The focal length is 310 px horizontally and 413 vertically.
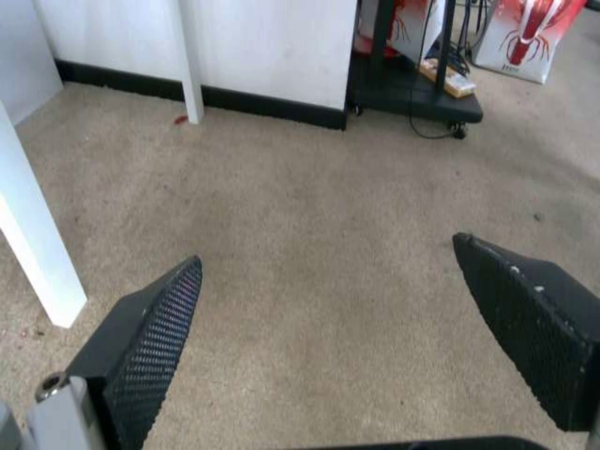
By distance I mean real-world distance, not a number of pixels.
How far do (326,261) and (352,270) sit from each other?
5.4cm

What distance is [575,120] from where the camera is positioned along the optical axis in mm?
1130

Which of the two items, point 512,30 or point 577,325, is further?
point 512,30

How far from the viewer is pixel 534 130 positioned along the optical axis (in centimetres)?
105.4

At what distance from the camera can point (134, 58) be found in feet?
2.97

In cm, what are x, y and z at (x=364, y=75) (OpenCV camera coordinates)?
(20.6, -38.5, 98.5)

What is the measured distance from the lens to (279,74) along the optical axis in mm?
872

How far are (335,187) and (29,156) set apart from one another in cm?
77.5

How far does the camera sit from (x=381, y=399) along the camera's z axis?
0.47 meters

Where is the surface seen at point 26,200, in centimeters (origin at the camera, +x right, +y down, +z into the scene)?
(-38.9, -3.5, 41.9)

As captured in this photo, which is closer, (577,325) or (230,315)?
(577,325)

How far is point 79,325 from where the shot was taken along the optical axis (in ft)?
1.65

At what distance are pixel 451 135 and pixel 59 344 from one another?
106.8cm

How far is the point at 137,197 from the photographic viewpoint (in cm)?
69.1

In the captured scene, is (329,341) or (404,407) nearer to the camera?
(404,407)

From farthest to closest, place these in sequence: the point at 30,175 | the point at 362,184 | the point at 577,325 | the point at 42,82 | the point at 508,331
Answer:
1. the point at 42,82
2. the point at 362,184
3. the point at 30,175
4. the point at 508,331
5. the point at 577,325

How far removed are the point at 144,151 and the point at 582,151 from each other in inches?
53.56

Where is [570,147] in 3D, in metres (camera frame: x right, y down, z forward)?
(0.899, -0.218, 1.006)

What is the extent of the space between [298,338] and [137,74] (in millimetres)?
829

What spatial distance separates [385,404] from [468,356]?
0.579 ft

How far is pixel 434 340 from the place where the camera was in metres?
0.54

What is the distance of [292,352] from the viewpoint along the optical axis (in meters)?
0.50

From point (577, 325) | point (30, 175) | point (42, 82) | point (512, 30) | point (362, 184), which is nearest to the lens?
point (577, 325)
